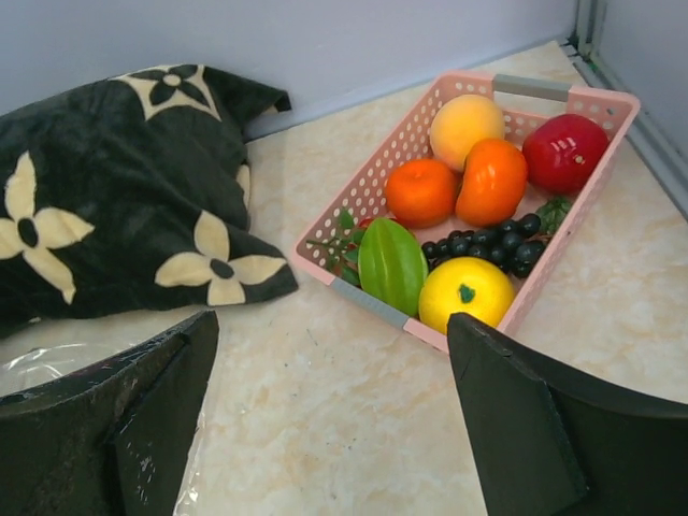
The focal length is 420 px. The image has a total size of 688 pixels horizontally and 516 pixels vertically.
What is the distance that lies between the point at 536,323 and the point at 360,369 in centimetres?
16.8

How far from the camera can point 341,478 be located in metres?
0.359

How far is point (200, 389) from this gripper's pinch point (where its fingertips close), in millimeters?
49

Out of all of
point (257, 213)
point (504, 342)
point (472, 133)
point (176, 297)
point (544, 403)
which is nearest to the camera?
point (544, 403)

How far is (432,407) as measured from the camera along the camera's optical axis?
1.203 ft

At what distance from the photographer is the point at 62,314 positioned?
504 millimetres

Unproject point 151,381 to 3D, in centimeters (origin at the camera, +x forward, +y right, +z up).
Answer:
(9.6, -4.4, -2.7)

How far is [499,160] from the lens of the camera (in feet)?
1.265

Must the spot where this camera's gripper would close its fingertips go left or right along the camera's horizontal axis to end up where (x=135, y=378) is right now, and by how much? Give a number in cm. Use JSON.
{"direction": "left", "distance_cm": 4.1}

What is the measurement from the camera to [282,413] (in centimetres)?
40.9

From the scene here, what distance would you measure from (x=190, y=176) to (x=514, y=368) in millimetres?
471

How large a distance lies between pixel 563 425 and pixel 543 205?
0.399 metres

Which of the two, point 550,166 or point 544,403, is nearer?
point 544,403

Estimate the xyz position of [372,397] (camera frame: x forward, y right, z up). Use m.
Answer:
(0.389, 0.026, -0.125)

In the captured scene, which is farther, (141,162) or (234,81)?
(234,81)

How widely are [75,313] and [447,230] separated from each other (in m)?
0.445

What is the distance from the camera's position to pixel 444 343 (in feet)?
1.006

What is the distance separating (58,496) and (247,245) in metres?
0.442

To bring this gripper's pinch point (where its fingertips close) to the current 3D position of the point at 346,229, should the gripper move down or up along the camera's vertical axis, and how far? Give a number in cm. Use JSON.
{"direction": "up", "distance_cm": 5.4}

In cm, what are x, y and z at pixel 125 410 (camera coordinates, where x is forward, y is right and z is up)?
(8.5, -4.4, -3.0)

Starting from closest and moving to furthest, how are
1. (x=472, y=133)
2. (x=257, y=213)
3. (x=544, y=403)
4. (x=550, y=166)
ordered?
(x=544, y=403)
(x=550, y=166)
(x=472, y=133)
(x=257, y=213)

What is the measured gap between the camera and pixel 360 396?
1.290 feet

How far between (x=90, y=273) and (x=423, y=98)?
0.421 m

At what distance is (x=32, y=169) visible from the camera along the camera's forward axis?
0.465 metres

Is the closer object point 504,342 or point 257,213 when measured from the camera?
point 504,342

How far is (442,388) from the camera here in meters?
0.373

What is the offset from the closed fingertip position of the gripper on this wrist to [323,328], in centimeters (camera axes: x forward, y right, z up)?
(29.7, -1.8, -5.0)
